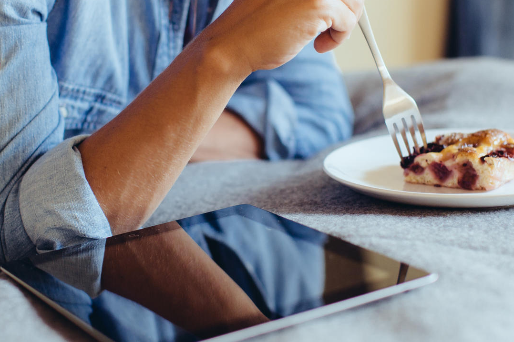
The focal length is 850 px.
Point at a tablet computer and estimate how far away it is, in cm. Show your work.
Pixel: (210, 276)
Edge pixels: (5, 273), (433, 276)
Apparent size = √((433 - 5)² + (276 - 273)²) = 428 px
Real size ≈ 26.0 cm
Depth = focal length · real size / apparent size = 850 · 26.0 / 428 = 51.6 cm
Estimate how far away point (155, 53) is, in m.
0.878
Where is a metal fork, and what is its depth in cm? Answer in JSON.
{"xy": [394, 95], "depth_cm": 71.6}
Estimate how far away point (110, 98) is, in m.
0.845
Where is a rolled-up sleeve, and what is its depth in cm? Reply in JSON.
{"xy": [0, 56], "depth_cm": 65.2}
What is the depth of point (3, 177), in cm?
65.2
